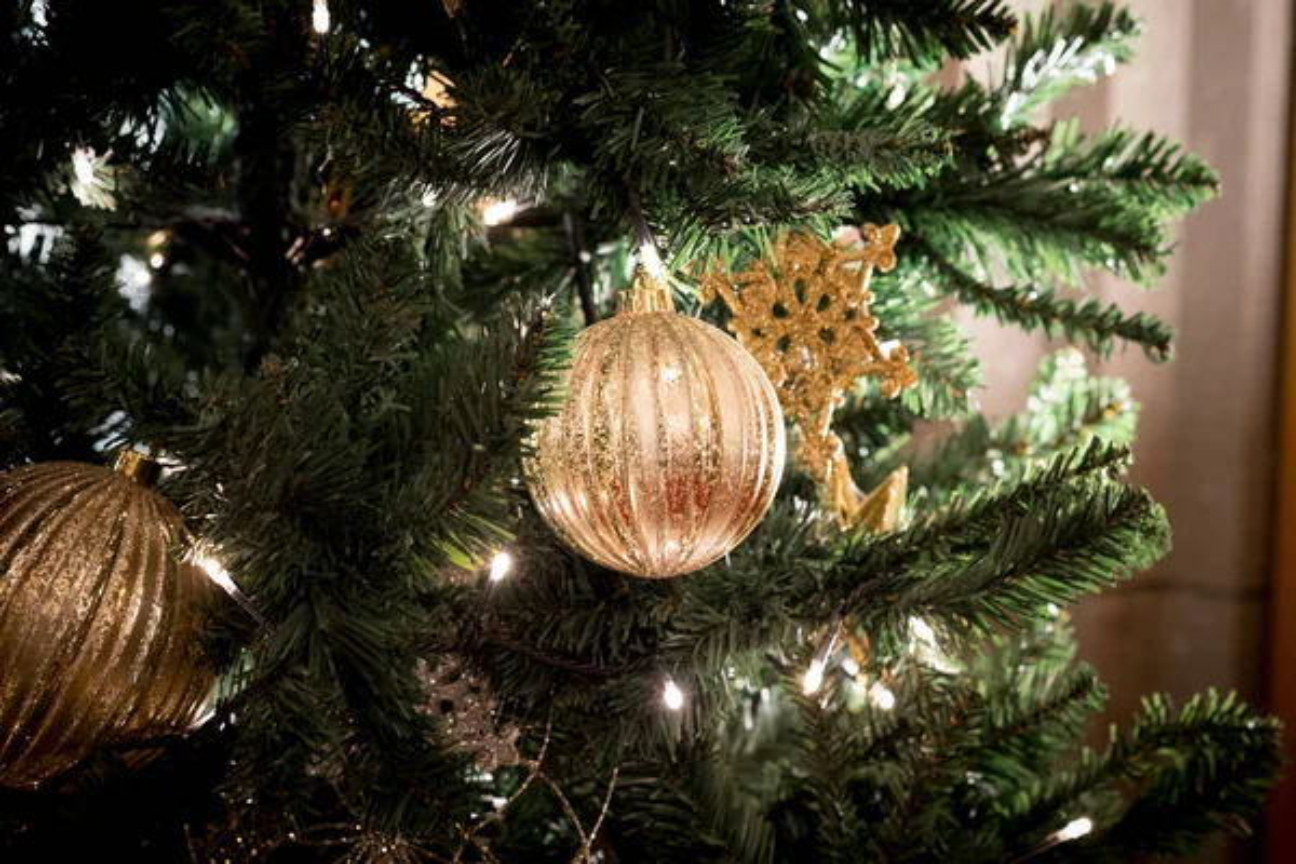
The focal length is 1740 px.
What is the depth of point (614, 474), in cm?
45.9
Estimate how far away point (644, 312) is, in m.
0.481
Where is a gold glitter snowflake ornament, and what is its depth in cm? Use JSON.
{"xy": [821, 351], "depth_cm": 55.5}
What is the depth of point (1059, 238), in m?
0.584
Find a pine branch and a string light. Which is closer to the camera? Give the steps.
Pine branch: at (1048, 309), depth ≈ 60.5 cm
String light: at (821, 657), depth ≈ 51.8 cm
Comparison: 51.8 < 60.5
Closer to the camera: string light
